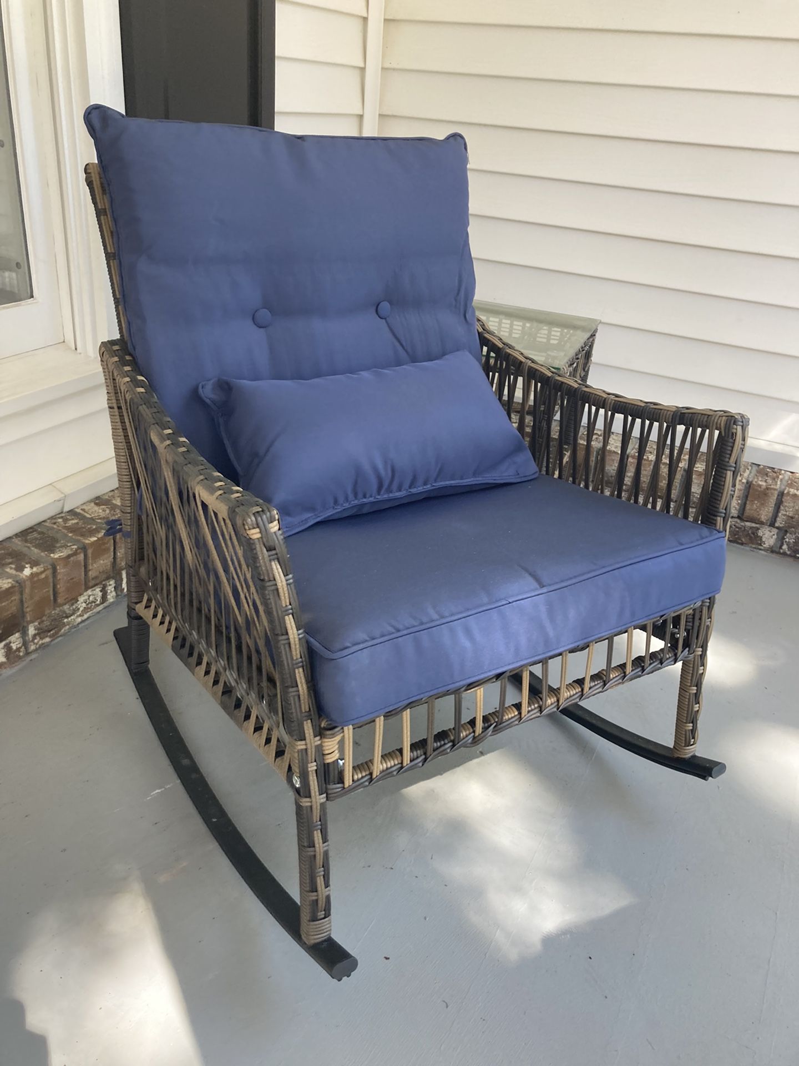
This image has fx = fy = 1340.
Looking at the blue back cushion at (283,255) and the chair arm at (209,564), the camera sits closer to the chair arm.
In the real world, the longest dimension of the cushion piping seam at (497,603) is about 0.48 m.
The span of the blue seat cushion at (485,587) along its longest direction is 0.54 m.
